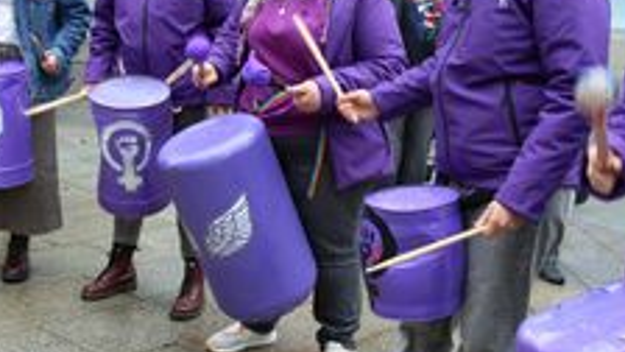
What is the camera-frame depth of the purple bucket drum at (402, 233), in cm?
263.1
